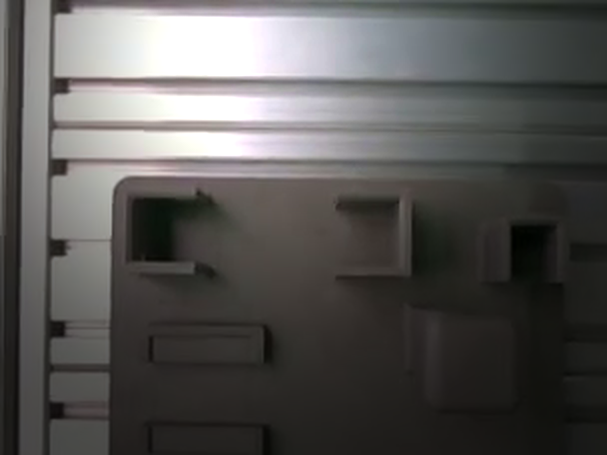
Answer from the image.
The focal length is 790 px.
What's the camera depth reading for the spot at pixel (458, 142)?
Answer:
About 39.0 cm
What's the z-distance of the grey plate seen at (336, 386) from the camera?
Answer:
About 37.5 cm
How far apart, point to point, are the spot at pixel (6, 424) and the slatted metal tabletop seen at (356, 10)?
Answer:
About 26.7 cm
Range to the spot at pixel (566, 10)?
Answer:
About 39.3 cm
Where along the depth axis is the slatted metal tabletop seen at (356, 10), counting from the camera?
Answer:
About 39.6 cm
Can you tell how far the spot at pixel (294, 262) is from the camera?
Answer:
About 38.0 cm
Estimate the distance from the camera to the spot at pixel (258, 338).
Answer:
About 36.7 cm
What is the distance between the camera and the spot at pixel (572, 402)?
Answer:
About 37.9 cm
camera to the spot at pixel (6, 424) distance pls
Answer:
About 38.8 cm
